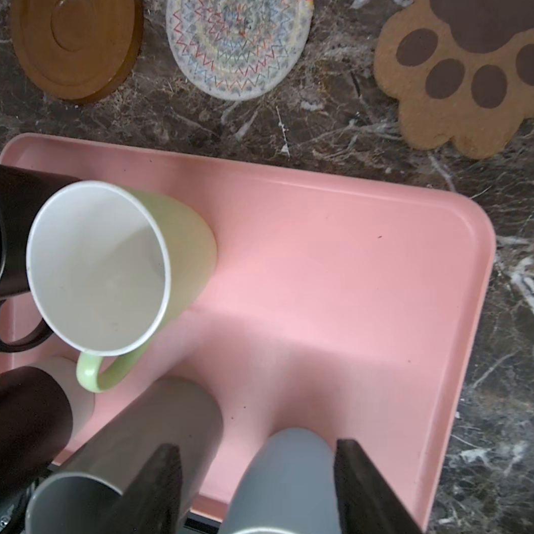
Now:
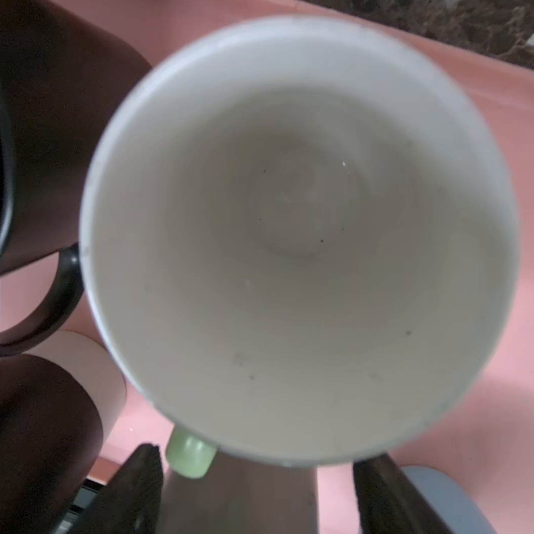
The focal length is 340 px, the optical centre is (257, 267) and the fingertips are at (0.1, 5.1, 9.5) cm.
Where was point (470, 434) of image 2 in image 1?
[314, 396]
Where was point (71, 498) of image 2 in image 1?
[48, 462]
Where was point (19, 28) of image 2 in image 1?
[14, 191]
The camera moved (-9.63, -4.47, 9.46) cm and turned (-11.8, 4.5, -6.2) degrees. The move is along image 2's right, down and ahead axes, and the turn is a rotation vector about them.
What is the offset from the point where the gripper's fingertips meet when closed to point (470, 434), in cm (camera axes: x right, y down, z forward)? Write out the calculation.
Same point in image 1: (314, 396)
Lens distortion: small
Corrected for the turn = (314, 396) rotated by (11.8, -4.5, 6.2) degrees = (275, 324)
Parallax in x = 275 − 470 = -195 px
Pixels from centre = 275 − 257 = 18 px
Depth = (focal length × move right − pixels from centre × move ahead) ÷ parallax = (340 × (-9.63) − 18 × 9.46) ÷ (-195) = (-3274.2 − 170.28) ÷ (-195) = -3444.48 ÷ (-195) = 17.7 cm
Right of the camera ≈ 11.1 cm
Down from the camera ≈ 8.1 cm
From the fingertips = (right, down, depth) − fingertips = (11.1, 8.1, 17.7) − (0.1, 5.1, 9.5) = (11.0, 3.0, 8.2) cm
Between the fingers? no
